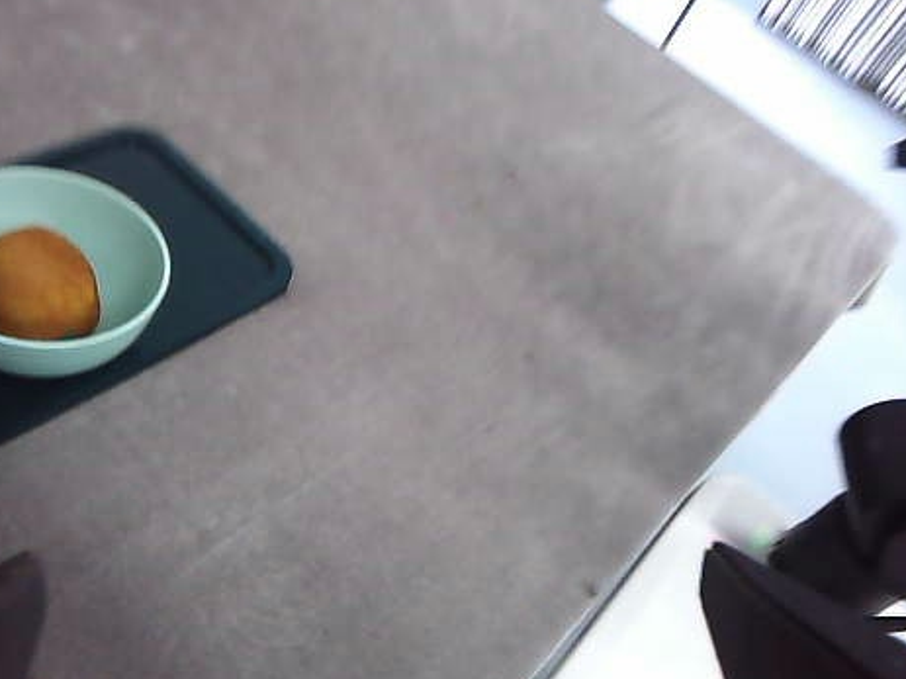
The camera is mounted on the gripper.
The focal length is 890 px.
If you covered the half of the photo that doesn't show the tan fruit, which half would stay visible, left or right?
left
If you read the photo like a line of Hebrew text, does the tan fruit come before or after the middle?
after
